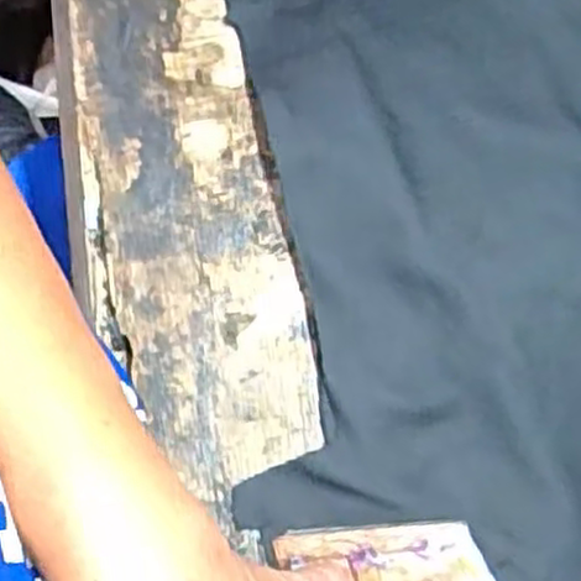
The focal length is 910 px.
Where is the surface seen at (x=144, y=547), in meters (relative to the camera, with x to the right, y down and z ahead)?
(-0.039, 0.068, 0.236)

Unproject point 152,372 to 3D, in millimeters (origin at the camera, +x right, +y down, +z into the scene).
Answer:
(-56, 33, 362)

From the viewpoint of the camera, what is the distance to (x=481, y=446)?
35.9 centimetres

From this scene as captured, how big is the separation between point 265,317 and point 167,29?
0.13 metres

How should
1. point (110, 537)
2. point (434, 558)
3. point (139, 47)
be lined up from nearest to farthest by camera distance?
point (110, 537) < point (434, 558) < point (139, 47)

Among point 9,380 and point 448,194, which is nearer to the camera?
point 9,380

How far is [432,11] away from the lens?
0.40 m

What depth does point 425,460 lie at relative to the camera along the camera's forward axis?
14.08 inches

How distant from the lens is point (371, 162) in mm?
380

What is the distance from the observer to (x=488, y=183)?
14.81 inches

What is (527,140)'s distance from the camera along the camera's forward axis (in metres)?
0.38

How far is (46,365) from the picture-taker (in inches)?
9.72

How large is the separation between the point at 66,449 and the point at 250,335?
0.14 meters

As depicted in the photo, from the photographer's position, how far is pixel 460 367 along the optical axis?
0.36m

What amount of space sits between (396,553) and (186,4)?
0.25 metres

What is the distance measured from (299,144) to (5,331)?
0.586ft

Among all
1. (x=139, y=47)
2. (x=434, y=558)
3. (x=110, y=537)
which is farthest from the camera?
(x=139, y=47)

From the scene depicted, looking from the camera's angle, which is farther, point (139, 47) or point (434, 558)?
point (139, 47)

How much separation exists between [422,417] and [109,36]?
21.0 centimetres

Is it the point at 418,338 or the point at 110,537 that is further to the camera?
the point at 418,338

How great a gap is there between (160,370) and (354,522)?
9.7 centimetres

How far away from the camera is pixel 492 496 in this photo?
1.166ft

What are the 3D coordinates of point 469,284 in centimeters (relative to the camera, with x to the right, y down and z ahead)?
(6.9, -0.2, 36.8)
